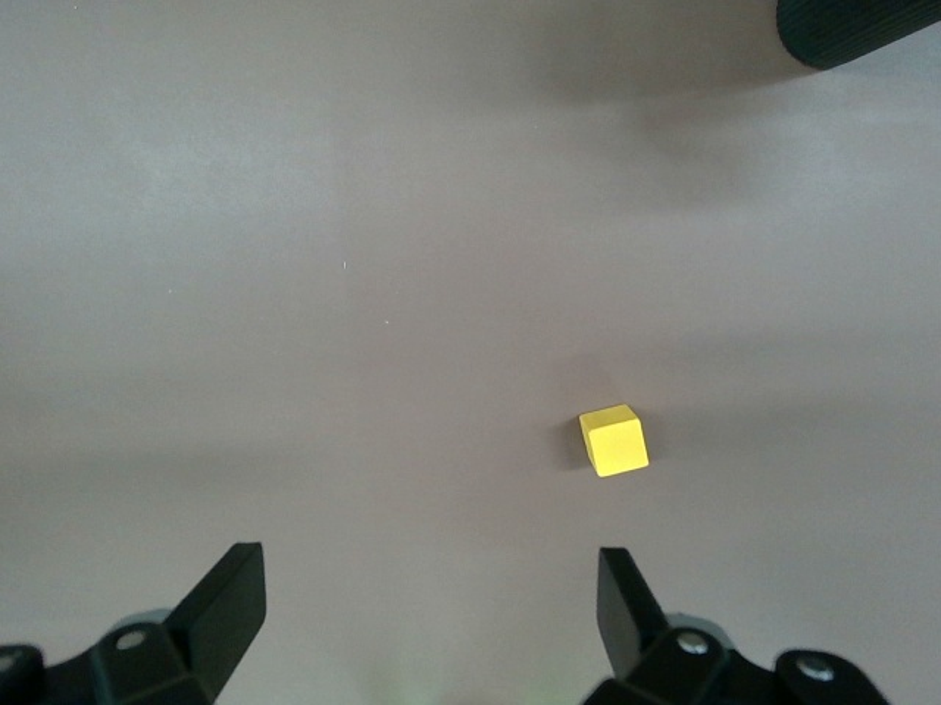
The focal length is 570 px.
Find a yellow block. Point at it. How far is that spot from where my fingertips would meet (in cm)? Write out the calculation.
Where the fingertips would meet: at (436, 561), depth ≈ 16.4 cm
Yellow block: at (612, 432), depth ≈ 53.2 cm
Forward = object depth - fingertip depth = 53.2 - 16.4 = 36.8 cm
Right of the fingertips ≈ 14.0 cm
Down from the fingertips ≈ 1.3 cm
Total distance = √(forward² + right² + down²) = √(36.8² + 14.0² + 1.3²) = 39.4 cm
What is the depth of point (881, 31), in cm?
40.9
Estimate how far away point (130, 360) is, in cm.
57.0
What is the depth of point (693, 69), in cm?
50.8
